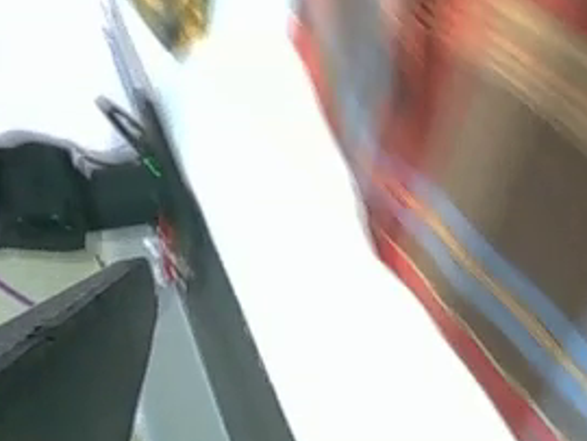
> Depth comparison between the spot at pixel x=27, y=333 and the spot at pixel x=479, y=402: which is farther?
the spot at pixel x=479, y=402
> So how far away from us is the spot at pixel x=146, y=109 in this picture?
30.4 inches
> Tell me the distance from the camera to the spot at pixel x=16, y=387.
4.0 inches
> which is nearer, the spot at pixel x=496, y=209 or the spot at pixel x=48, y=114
the spot at pixel x=496, y=209
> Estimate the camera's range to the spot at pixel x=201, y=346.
27.3 inches
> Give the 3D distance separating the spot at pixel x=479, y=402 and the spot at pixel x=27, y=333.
8.4 inches
